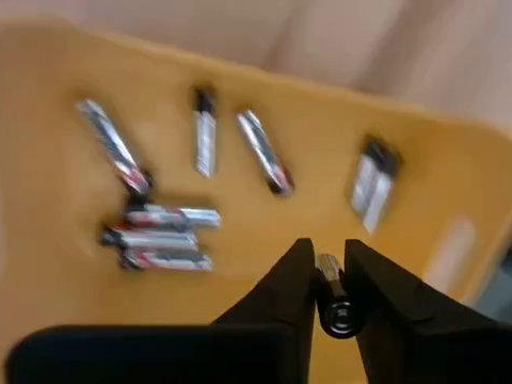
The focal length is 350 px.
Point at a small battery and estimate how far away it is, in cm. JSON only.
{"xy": [138, 257], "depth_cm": 18.3}
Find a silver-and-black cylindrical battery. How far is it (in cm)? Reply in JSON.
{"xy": [339, 314], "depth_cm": 7.8}
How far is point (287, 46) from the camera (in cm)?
16.7
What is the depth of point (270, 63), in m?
0.169
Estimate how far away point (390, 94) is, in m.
0.192
